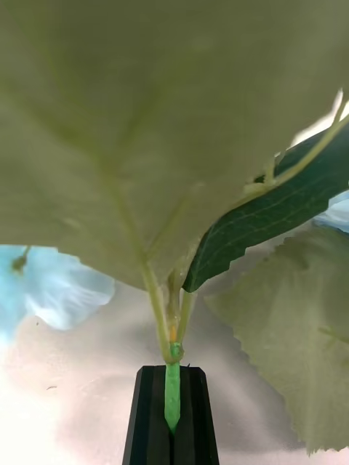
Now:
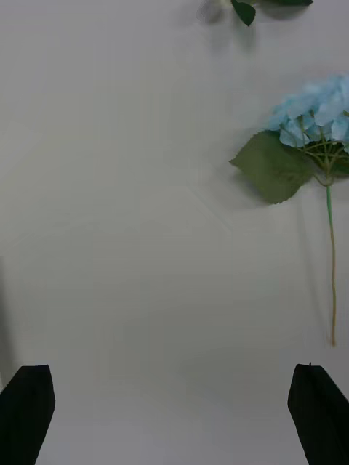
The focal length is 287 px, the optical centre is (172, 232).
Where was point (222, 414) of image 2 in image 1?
out of view
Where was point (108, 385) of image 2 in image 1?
out of view
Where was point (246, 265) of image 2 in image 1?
out of view
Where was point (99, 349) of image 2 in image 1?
out of view
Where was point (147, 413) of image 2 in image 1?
out of view
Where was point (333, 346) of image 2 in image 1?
out of view
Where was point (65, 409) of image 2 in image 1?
out of view
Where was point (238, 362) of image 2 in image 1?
out of view
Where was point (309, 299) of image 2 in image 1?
out of view
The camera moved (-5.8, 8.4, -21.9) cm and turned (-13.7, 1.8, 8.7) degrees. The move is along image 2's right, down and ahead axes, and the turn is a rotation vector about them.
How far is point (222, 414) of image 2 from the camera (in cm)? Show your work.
Same point in image 1: out of view, so can't triangulate
Depth by eye ~ 33.8 cm
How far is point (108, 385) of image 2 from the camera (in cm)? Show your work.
Same point in image 1: out of view, so can't triangulate
Depth by eye ~ 32.7 cm
